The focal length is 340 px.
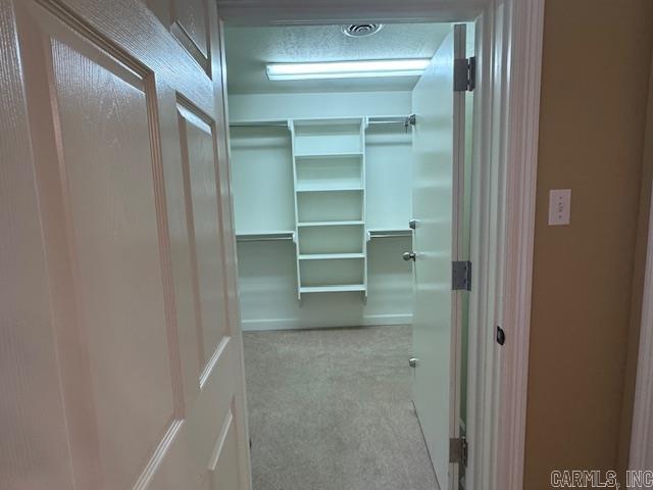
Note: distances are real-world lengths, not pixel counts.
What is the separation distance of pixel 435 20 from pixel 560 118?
54cm

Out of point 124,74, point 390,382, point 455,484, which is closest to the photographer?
point 124,74

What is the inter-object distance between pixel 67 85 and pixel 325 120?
300cm

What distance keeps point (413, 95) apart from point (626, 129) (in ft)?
3.79

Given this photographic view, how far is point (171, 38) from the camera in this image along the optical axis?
633mm

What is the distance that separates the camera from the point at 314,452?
1.87 m

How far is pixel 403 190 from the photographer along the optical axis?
11.2ft

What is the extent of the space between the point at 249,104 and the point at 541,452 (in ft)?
10.5

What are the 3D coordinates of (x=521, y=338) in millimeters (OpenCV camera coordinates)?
(632, 302, 1087)

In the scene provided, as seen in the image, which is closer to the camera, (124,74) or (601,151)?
(124,74)

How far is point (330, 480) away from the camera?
5.55 feet

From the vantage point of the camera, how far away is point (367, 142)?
3324 millimetres

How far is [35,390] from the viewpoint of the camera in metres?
0.30

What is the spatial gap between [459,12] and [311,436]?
7.12 feet

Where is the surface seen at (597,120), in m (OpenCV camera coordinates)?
(0.83, -0.38, 1.03)

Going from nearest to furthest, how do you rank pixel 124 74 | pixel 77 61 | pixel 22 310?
pixel 22 310 < pixel 77 61 < pixel 124 74

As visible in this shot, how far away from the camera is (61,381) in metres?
0.34

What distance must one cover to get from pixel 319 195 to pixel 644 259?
2604 mm

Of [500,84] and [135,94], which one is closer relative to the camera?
[135,94]

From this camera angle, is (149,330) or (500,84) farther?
(500,84)

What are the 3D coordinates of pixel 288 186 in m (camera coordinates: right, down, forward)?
(-0.38, -0.59, 3.37)

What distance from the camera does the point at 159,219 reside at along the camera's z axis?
0.57 meters

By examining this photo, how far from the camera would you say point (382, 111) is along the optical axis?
3227mm
